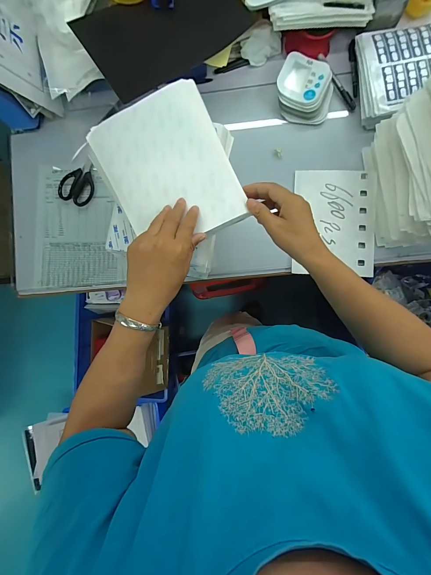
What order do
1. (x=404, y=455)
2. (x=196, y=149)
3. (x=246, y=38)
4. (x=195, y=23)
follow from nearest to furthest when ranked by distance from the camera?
(x=404, y=455) < (x=196, y=149) < (x=195, y=23) < (x=246, y=38)

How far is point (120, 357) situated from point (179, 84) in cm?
40.2

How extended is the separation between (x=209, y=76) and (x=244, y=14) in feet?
0.422

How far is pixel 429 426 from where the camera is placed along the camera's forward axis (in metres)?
0.222

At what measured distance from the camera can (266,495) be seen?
0.671 feet

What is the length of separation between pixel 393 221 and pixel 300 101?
0.312 metres

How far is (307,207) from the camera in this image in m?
0.374

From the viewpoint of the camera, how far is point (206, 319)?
4.428 feet

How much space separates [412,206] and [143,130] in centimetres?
46.4

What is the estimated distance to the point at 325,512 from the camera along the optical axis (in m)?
0.191

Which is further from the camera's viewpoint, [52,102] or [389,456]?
[52,102]

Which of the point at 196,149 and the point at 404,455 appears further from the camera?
the point at 196,149

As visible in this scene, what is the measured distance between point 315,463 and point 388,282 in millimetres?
1139

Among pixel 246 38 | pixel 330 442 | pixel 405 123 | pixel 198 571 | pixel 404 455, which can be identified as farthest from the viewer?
pixel 246 38

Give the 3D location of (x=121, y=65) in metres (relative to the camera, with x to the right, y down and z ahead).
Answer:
(-0.176, -0.417, 0.520)

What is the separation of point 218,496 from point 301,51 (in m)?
0.800

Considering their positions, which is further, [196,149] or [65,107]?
[65,107]

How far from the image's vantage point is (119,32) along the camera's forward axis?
534 mm

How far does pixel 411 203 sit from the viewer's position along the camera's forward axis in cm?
48.2

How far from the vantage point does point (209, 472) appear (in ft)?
0.729

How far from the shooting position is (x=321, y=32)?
0.582 meters

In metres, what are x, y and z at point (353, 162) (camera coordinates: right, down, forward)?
(0.298, -0.270, 0.600)

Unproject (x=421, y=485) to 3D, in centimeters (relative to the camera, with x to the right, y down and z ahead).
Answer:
(13.9, 13.4, 18.8)
